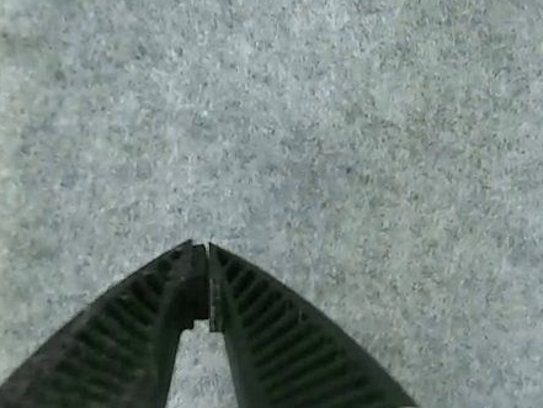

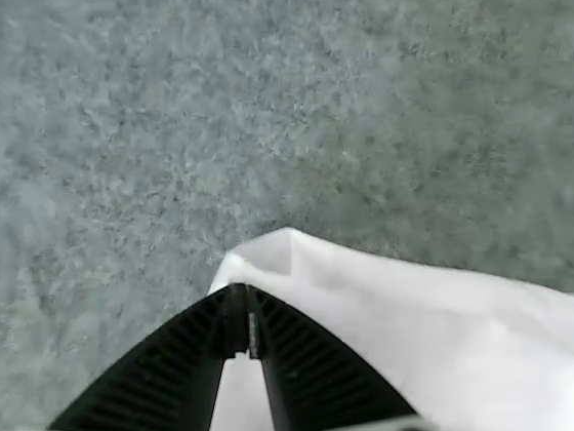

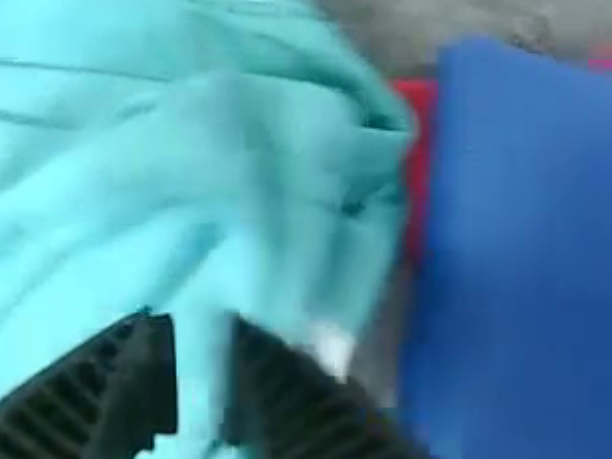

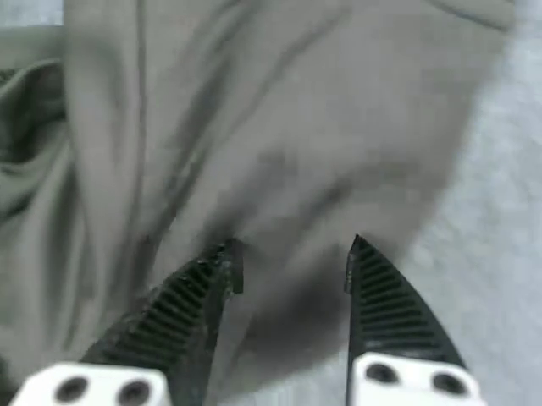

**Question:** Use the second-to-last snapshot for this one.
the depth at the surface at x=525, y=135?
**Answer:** 0.165 metres.

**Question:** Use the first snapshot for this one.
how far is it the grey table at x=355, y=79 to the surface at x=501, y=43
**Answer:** 0.057 metres.

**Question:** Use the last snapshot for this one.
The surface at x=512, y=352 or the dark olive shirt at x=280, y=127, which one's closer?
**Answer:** The dark olive shirt at x=280, y=127.

